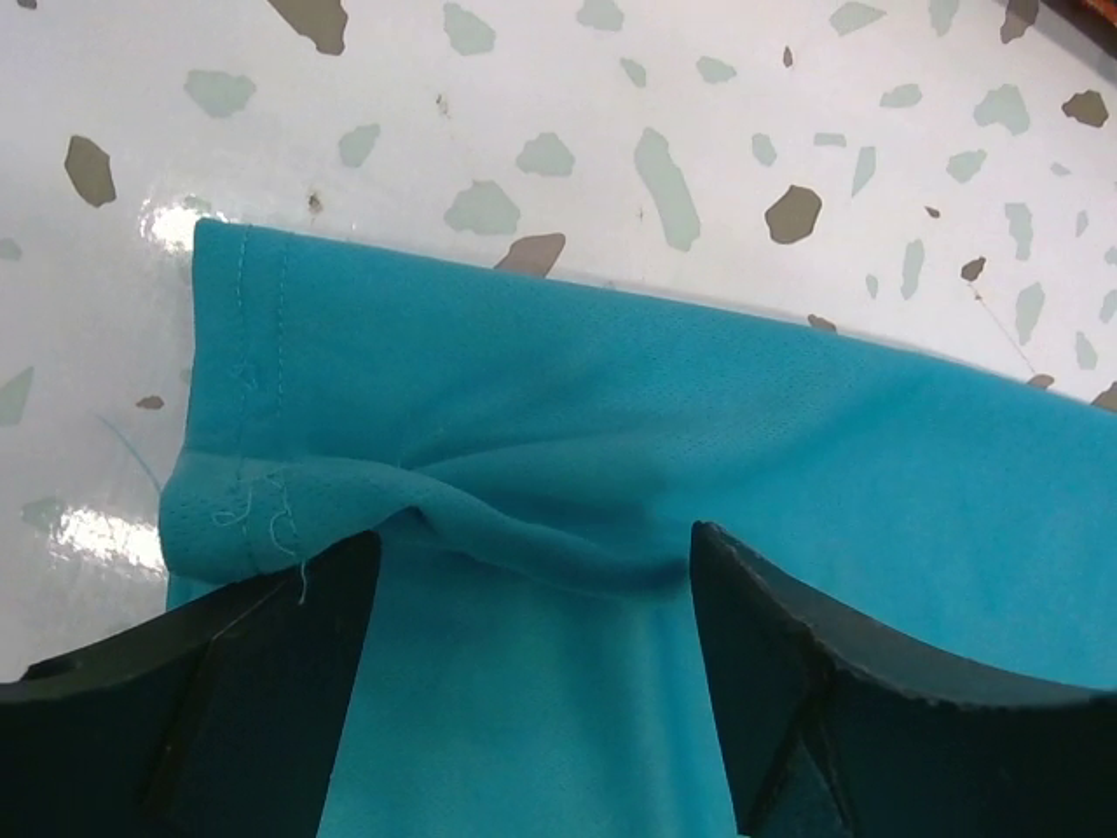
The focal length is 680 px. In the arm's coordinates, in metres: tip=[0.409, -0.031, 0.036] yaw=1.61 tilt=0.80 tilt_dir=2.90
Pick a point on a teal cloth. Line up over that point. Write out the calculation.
Teal cloth: at (533, 435)
Spot straight below the gripper: (532, 537)
Offset right in the image ≈ 0.003 m
Offset up in the image ≈ 0.021 m
Image right, in the arm's axes = (cos(yaw), sin(yaw)) = (cos(1.61), sin(1.61)) = (-0.039, 0.999)
Image up, in the arm's axes = (-sin(yaw), cos(yaw)) = (-0.999, -0.039)
Move = offset right × image right + offset up × image up = 0.003 × (-0.039, 0.999) + 0.021 × (-0.999, -0.039) = (-0.021, 0.002) m
Target = tip + move = (0.409, -0.031) + (-0.021, 0.002) = (0.388, -0.029) m
Length of the move = √((-0.021)² + 0.002²) = 0.021 m
Already lined up (within 0.02 m)? 0.021 ≥ 0.02, so no
